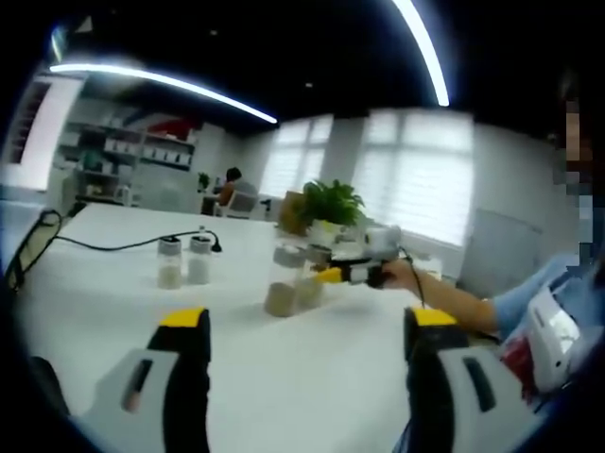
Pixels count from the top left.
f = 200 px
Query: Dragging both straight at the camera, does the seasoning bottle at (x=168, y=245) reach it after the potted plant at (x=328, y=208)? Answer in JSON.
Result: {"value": "no"}
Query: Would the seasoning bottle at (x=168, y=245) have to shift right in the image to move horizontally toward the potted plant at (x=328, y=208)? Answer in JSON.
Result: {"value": "yes"}
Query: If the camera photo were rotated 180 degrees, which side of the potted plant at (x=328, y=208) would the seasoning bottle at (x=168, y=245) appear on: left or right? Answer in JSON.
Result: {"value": "right"}
